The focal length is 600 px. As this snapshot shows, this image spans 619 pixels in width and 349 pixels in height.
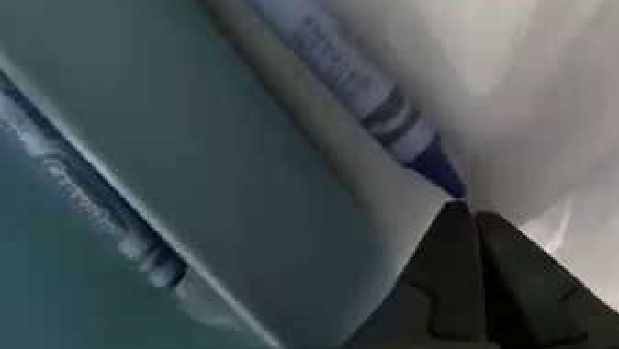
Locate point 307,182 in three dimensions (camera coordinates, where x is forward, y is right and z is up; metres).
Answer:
(0.104, 0.000, -0.001)

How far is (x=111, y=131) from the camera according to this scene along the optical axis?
0.083 m

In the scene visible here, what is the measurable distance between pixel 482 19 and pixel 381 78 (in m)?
0.020

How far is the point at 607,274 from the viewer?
9.7 centimetres

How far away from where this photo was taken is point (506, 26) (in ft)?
0.256

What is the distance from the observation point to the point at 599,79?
7.6 centimetres

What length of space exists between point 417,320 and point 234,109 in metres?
0.049

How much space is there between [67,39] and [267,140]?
0.107ft

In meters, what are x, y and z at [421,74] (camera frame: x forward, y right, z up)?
(0.090, 0.018, 0.016)

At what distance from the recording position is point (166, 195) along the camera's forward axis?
0.087 meters

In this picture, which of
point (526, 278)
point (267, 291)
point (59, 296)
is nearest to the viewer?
point (526, 278)

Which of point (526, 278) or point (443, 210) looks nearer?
point (526, 278)

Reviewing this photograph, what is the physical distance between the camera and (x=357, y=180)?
4.30 inches

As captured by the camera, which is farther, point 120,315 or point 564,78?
point 120,315

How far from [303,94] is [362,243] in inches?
1.16

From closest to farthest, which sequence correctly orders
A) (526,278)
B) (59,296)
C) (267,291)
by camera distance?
(526,278)
(267,291)
(59,296)

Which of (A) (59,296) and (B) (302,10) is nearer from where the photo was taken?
(B) (302,10)

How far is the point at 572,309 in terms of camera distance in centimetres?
6.3

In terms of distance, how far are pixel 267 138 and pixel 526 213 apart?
0.150ft

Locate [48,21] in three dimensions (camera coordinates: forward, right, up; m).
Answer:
(0.080, -0.032, 0.020)

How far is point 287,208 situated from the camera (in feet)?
0.327

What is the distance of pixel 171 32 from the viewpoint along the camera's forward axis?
92 millimetres

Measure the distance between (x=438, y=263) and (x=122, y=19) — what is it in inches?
2.18
